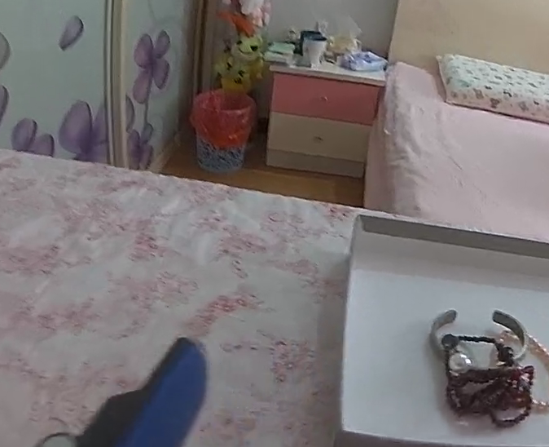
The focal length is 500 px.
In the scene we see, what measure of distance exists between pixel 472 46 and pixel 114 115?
1496mm

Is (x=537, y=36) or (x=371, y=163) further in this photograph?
(x=537, y=36)

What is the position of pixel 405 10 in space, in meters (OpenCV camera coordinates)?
(0.527, -0.916, 1.953)

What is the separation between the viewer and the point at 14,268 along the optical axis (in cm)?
35.0

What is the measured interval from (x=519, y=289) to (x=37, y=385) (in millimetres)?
355

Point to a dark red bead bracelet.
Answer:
(489, 391)

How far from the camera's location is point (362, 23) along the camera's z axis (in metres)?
2.092

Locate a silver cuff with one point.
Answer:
[440, 326]

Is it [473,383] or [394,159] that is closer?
[473,383]

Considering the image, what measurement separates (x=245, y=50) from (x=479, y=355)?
192.1 cm

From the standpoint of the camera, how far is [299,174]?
209.1 cm

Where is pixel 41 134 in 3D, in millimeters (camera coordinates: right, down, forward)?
(-618, -220, 1195)

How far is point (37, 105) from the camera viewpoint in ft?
3.786

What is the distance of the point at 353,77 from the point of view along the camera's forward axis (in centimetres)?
187.8

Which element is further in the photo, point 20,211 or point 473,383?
point 20,211

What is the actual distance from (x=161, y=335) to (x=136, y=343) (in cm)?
1.8

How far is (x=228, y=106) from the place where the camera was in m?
2.066

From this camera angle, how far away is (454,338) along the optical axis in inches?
11.97

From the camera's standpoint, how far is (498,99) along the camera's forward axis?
1656 mm
